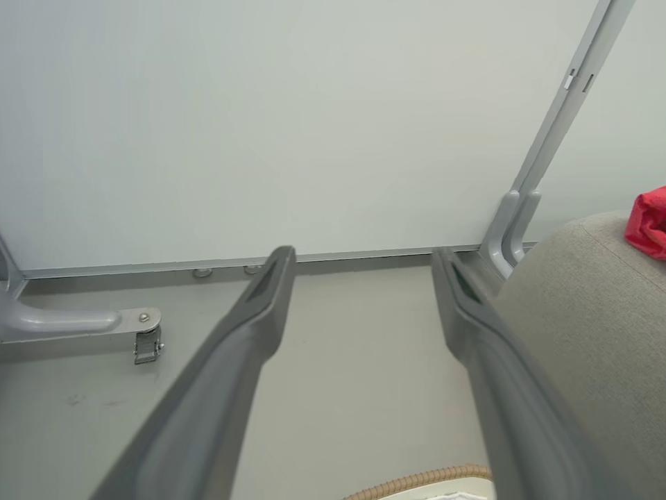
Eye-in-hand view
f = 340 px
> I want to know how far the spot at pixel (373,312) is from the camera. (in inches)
28.7
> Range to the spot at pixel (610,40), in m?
0.570
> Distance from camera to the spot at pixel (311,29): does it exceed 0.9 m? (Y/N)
N
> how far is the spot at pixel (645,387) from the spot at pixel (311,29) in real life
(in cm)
62.0
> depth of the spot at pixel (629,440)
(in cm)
38.2
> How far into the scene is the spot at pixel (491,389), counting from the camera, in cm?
6.9
